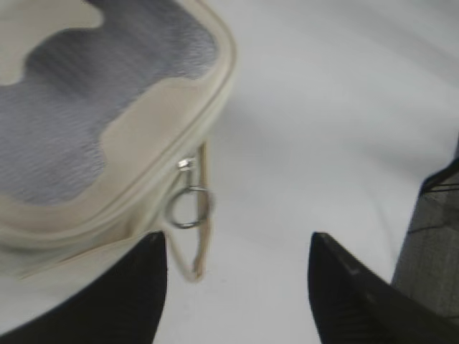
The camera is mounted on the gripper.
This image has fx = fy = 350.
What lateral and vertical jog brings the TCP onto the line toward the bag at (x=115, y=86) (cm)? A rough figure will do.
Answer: 6 to the left, 5 up
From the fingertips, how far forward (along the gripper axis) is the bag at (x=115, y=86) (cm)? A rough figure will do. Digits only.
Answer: 8
